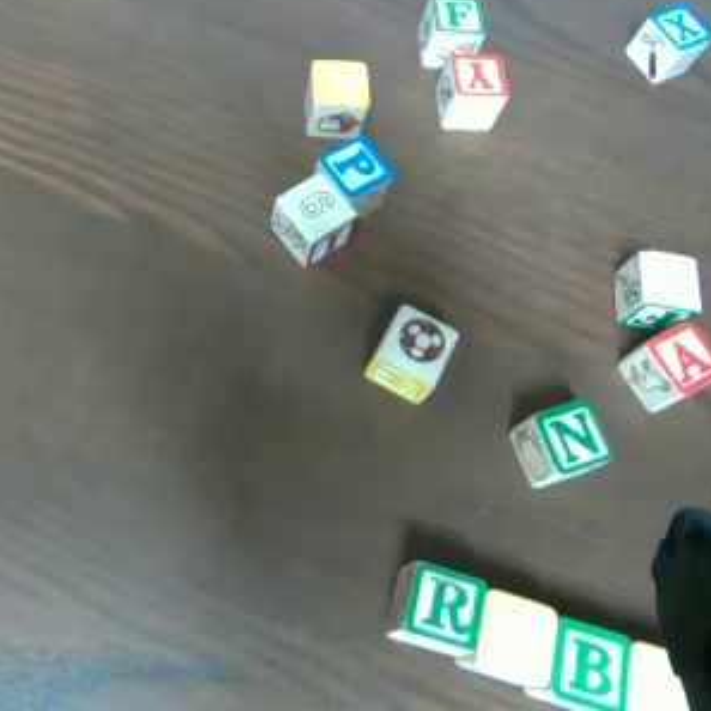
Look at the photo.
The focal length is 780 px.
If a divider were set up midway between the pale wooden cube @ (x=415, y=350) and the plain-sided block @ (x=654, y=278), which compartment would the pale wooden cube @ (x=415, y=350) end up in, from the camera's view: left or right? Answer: left
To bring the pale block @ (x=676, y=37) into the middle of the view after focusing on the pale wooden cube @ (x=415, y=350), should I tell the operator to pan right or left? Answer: right
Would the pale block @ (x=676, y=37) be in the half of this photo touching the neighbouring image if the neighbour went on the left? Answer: no
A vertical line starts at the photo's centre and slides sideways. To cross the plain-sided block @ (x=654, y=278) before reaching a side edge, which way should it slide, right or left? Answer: right
